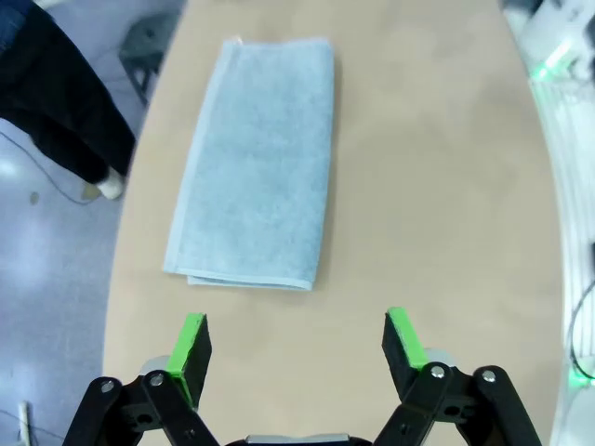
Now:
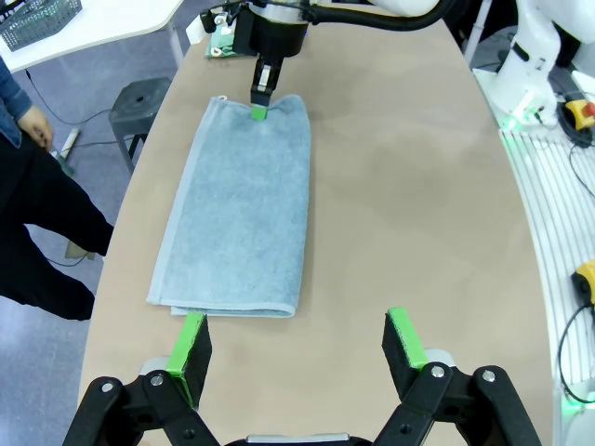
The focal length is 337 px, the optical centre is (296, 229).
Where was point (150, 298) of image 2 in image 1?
[165, 267]
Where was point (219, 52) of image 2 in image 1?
out of view
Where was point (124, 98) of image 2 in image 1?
[133, 33]
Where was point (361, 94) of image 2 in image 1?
[386, 38]
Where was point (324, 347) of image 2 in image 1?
[343, 318]
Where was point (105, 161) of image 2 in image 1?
[117, 98]
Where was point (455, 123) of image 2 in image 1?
[487, 75]
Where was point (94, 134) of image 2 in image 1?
[104, 72]
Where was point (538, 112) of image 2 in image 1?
[571, 66]
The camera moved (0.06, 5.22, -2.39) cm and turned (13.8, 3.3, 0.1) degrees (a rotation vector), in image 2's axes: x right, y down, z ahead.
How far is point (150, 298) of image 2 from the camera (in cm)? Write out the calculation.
In image 1: (165, 267)
Lens distortion: too large to triangulate
Depth ≈ 37.8 cm
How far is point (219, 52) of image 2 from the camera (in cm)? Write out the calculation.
In image 1: out of view, so can't triangulate
Depth ≈ 59.1 cm
